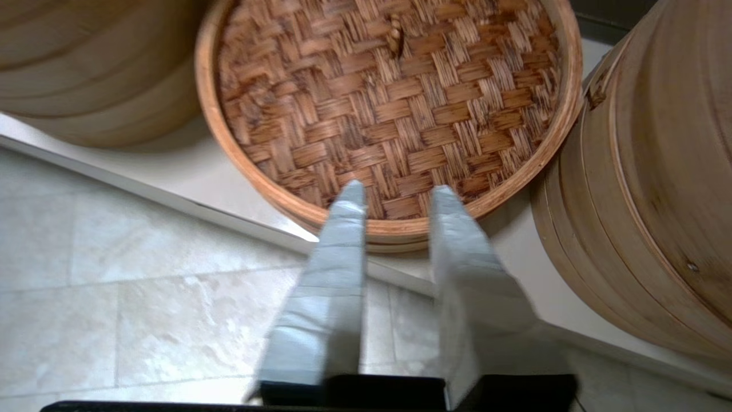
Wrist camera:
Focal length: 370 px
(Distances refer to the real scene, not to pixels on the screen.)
Prompt: distance point column 297, row 140 and point column 449, row 56
A rough figure will do. Reply in plain English.
Response: I'd say 12 cm.

Prompt: distance from point column 256, row 58 to point column 711, row 344? A rough figure will do. Reply in plain English.
Response: Estimated: 37 cm.

Prompt: Checking: how far is point column 711, row 344 from my camera right now? A rough figure will do. Reply in plain English.
Response: Approximately 24 cm.

Prompt: Is point column 278, row 64 at less than 16 cm from the camera?
Response: nope

Prompt: Find the distance between point column 315, row 184 and the camera. A rough figure will do. Reply in plain English.
Response: About 26 cm.

